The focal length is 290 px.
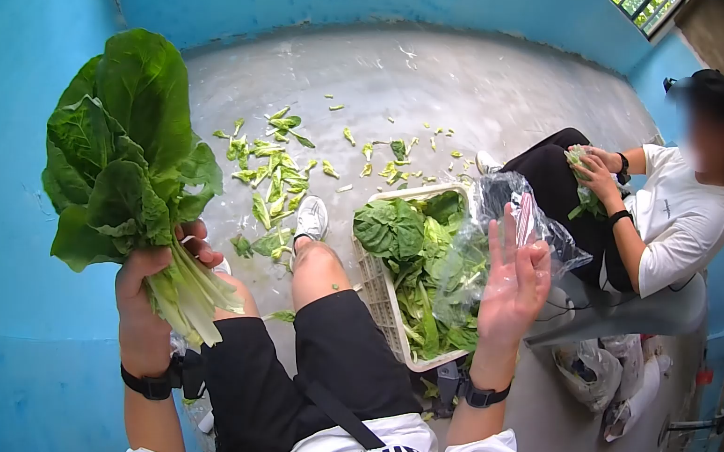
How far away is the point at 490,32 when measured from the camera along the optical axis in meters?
1.82

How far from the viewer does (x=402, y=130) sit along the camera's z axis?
1.30m

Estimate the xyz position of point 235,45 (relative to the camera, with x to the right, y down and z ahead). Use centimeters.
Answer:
(-70.7, -101.3, 126.8)

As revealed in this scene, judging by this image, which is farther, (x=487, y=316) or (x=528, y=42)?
(x=528, y=42)

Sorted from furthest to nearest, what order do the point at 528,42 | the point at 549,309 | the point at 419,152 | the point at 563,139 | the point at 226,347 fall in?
the point at 528,42
the point at 419,152
the point at 549,309
the point at 563,139
the point at 226,347

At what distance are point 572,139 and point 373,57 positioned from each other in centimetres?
114.5

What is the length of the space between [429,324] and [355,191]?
0.61 meters

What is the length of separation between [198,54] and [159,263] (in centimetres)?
157.7

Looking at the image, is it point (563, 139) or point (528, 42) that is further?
point (528, 42)

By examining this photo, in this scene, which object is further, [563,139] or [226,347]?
[563,139]

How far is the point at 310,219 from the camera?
99.1 cm

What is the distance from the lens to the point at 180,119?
161 mm

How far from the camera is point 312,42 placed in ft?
4.48

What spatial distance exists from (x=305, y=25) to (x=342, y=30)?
22.8cm

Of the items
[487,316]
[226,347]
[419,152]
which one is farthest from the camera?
[419,152]

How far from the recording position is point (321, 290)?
48.4 centimetres

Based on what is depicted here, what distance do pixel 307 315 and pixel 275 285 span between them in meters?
0.57

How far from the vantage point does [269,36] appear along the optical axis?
131.6 cm

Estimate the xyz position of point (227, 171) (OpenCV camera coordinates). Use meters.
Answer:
(-0.545, -0.219, 1.058)

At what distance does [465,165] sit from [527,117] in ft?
2.45

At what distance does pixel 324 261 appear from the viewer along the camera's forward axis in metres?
0.52

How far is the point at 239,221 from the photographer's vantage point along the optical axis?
3.334 feet

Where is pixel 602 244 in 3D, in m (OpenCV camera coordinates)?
(0.735, 0.062, 0.649)
